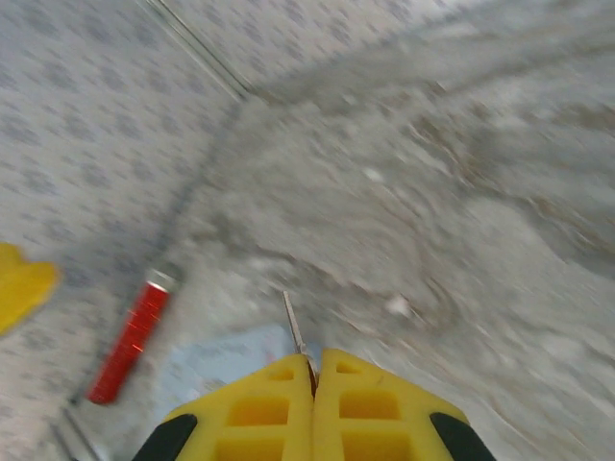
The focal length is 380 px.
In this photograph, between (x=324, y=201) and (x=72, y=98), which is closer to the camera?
(x=324, y=201)

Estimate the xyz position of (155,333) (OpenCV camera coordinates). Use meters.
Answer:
(-0.244, 0.163, 0.592)

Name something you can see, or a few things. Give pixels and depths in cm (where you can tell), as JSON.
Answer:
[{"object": "key", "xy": [295, 332]}, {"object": "red cylinder", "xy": [130, 341], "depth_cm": 57.4}]

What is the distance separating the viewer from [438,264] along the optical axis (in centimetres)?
35.3

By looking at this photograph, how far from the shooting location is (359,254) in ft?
1.370

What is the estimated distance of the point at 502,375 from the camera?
27.6 centimetres

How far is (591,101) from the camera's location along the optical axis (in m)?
0.339

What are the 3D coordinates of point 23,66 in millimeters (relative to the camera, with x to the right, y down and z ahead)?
(-461, -266, 601)

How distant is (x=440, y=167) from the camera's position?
1.342 feet

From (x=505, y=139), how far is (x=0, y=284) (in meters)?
0.452

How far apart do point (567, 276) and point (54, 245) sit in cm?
73.0

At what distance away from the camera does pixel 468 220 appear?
14.04 inches

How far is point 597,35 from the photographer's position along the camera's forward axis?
0.370 m

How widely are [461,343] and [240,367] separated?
191 mm

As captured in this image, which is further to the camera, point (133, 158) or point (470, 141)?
point (133, 158)

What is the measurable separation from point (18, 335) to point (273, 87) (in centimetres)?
64.4

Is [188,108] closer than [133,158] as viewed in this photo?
No

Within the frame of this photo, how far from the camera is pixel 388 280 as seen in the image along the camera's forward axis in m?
0.378
